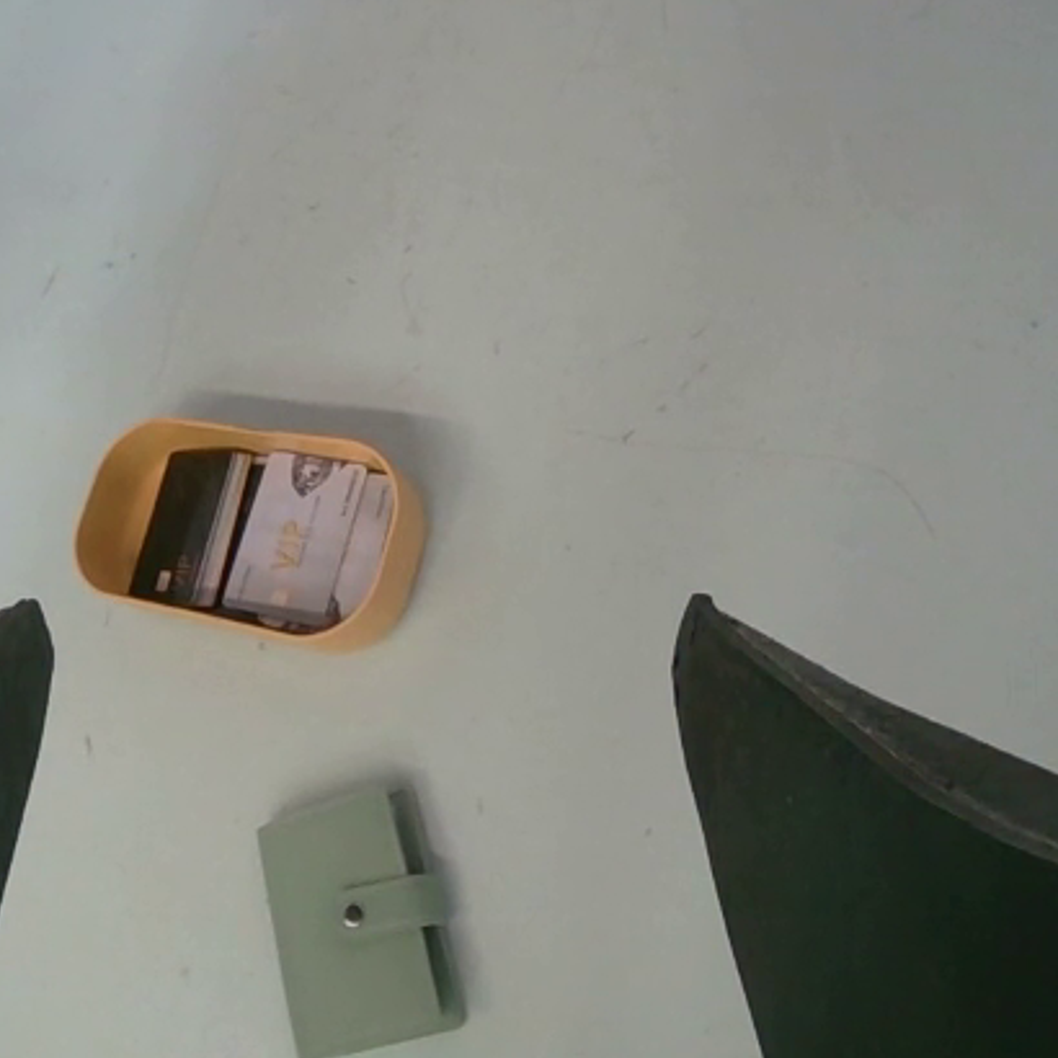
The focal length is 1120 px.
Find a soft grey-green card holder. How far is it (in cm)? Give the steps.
Position in the image: (357, 894)
Edges: (336, 798), (385, 1043)
Size in the image = sqrt((385 - 336)**2 + (1043 - 798)**2) = 250 px
Actual size ~ 10.4 cm
Depth = focal length * actual size / size in the image = 1120 * 10.4 / 250 = 46.6 cm
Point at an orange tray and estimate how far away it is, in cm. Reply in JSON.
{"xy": [130, 476], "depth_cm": 62.3}
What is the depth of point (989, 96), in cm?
51.0
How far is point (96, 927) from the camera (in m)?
0.566
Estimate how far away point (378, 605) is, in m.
0.521
